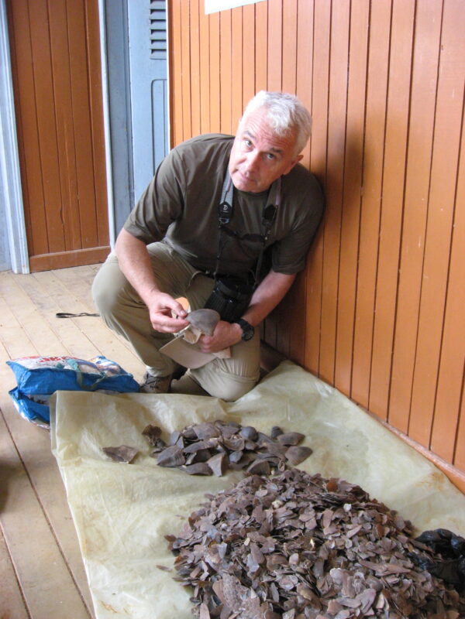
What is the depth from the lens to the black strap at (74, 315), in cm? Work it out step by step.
Edge pixels: (55, 315), (98, 315)
Real size parallel to the image plane: about 24.6 cm
Size in pixels = 98 - 55 = 43 px
Focal length: about 620 px
Depth = focal length * real size / size in pixels = 620 * 24.6 / 43 = 354.7 cm
